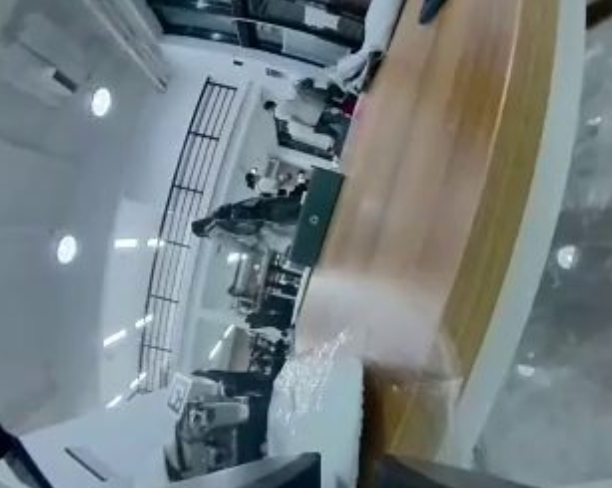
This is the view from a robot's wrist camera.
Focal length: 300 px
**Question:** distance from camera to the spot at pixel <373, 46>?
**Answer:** About 68.2cm.

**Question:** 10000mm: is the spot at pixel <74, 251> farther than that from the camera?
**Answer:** nope

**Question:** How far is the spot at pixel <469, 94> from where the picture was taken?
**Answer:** The camera is 15.0cm from the spot at pixel <469, 94>.

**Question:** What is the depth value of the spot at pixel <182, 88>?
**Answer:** About 625.6cm.

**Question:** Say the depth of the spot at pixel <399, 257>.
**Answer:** The depth is 18.7cm.

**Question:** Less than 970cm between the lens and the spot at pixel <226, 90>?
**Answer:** yep

